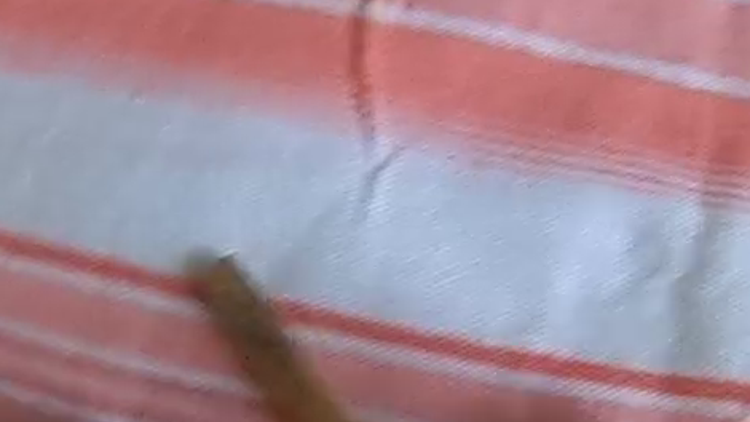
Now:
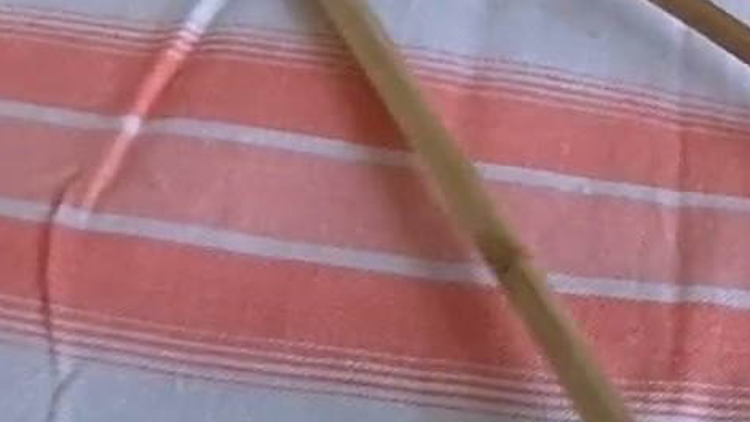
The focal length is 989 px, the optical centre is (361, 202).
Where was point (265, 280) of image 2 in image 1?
[568, 81]
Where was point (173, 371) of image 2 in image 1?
[484, 160]
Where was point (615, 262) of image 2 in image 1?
out of view
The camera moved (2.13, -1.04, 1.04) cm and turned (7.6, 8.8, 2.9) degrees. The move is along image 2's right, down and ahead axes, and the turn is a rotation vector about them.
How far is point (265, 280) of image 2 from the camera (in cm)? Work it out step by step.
In image 1: (568, 81)
Lens distortion: small
With the camera's turn undone = (568, 81) rotated by (-7.6, -8.8, -2.9) degrees = (409, 208)
Parallax in x = 409 - 265 = 144 px
Pixels from centre = 409 - 361 = 48 px
Depth = (focal length * move right - pixels from centre * move ahead) / parallax = (989 * 2.13 - 48 * 1.04) / 144 = (2106.57 - 49.92) / 144 = 2056.65 / 144 = 14.3 cm
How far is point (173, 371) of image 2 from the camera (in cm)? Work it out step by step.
In image 1: (484, 160)
Lens distortion: small
With the camera's turn undone = (484, 160) rotated by (-7.6, -8.8, -2.9) degrees = (332, 289)
Parallax in x = 332 - 173 = 159 px
Pixels from centre = 332 - 361 = -29 px
Depth = (focal length * move right - pixels from centre * move ahead) / parallax = (989 * 2.13 - (-29) * 1.04) / 159 = (2106.57 - (-30.16)) / 159 = 2136.73 / 159 = 13.4 cm
